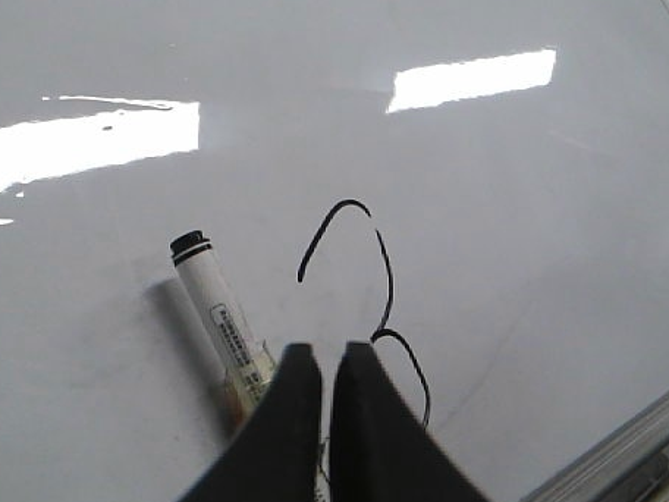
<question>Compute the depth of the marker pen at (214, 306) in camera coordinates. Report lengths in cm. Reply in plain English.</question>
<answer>The camera is separated from the marker pen at (214, 306) by 25.5 cm.</answer>
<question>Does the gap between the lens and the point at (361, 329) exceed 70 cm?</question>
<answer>no</answer>
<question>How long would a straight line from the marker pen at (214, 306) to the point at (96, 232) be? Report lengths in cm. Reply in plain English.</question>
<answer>The direct distance between the marker pen at (214, 306) and the point at (96, 232) works out to 5.3 cm.</answer>
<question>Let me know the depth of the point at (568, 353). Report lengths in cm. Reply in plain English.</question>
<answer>The z-distance from the camera to the point at (568, 353) is 38.2 cm.</answer>
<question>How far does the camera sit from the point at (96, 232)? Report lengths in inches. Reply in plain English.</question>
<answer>The point at (96, 232) has a depth from the camera of 10.4 in.</answer>
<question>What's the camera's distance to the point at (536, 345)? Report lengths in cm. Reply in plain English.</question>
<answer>The estimated depth of the point at (536, 345) from the camera is 37.0 cm.</answer>
